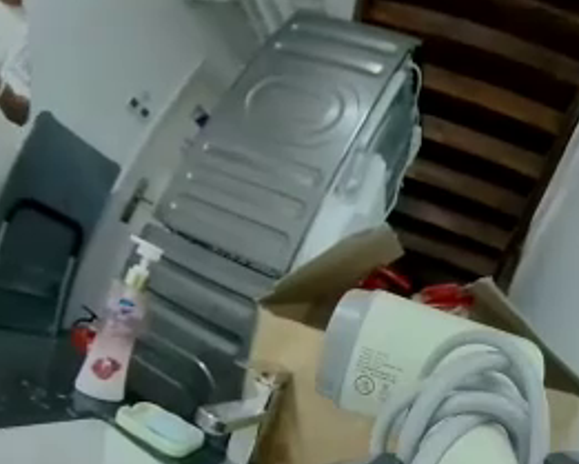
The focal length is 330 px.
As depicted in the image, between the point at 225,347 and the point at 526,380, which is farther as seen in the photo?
the point at 225,347

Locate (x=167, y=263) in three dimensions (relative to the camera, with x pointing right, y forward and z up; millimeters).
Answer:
(-336, 1004, -77)

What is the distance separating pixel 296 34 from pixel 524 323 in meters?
1.147

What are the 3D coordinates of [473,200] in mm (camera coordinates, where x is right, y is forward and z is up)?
(1034, 1773, 216)

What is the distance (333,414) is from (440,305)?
0.358 metres

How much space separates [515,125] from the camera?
4.786 ft

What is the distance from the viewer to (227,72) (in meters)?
2.923

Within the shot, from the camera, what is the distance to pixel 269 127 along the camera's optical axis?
3.344 ft

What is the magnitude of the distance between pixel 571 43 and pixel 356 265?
4.993 feet

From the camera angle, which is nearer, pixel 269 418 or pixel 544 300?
pixel 269 418

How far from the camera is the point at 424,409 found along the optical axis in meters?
0.096

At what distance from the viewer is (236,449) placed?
455mm

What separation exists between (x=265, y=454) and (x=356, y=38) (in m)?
1.124

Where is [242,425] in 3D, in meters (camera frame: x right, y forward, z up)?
(-0.074, 0.407, -0.231)

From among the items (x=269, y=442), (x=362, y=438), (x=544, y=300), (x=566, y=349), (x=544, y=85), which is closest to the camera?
(x=362, y=438)

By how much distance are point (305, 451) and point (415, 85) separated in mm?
1124

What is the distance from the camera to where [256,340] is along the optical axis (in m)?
0.549

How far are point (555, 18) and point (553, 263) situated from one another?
115.3 centimetres

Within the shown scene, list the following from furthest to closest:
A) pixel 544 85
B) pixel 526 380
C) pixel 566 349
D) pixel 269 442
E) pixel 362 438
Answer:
pixel 544 85 > pixel 566 349 > pixel 269 442 > pixel 362 438 > pixel 526 380

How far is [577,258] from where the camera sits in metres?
0.873

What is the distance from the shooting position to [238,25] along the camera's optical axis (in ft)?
9.079

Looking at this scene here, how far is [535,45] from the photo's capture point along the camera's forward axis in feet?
4.132

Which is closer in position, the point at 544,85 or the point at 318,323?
the point at 318,323
